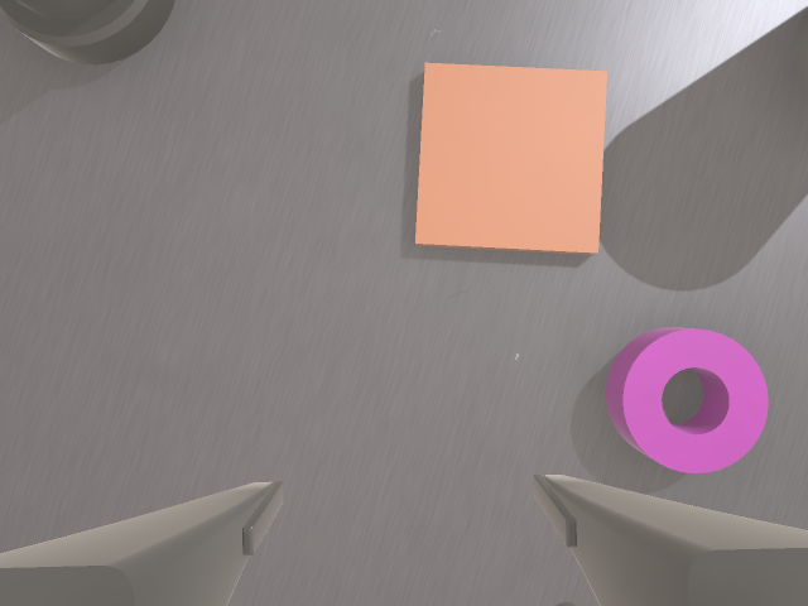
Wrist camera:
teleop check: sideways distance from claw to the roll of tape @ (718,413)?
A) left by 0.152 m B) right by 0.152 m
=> B
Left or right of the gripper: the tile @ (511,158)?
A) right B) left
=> A
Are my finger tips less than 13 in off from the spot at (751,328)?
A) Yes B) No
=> A
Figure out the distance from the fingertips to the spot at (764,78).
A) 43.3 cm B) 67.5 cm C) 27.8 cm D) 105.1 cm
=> C
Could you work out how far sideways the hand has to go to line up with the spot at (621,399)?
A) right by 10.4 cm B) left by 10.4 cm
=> A
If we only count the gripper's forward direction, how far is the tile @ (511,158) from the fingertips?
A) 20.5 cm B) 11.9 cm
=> B
